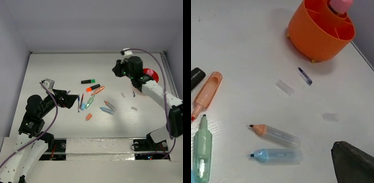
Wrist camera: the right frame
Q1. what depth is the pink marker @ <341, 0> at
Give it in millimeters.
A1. about 566 millimeters

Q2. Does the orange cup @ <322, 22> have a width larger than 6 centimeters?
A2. yes

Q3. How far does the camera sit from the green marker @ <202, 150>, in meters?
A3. about 0.394 meters

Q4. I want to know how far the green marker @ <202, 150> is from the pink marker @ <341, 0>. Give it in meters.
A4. about 0.431 meters

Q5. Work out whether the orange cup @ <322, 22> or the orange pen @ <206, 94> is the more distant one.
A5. the orange cup

